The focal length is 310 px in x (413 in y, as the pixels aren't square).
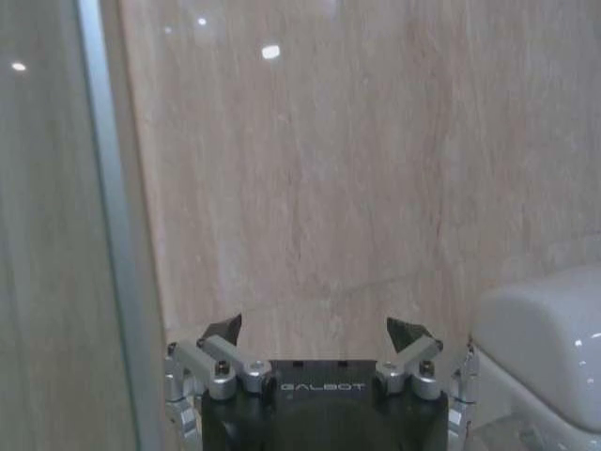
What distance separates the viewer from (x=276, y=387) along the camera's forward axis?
0.405 feet

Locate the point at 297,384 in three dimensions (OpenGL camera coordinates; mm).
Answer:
(-3, -47, -125)

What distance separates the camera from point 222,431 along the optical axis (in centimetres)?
10.7

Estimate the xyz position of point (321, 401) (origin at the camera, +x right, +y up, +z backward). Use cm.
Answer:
(0.7, -4.8, -11.6)

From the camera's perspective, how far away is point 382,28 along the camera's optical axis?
1.393ft

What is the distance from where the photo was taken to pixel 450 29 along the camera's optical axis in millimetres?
413

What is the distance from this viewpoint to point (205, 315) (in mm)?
413

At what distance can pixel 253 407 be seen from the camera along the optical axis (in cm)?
11.3

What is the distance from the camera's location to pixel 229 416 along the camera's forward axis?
0.359ft

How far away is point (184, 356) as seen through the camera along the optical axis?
140 mm

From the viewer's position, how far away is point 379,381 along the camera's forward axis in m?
0.13

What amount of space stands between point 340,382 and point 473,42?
0.43 meters

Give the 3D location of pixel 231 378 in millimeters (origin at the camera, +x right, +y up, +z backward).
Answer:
(-29, -43, -119)
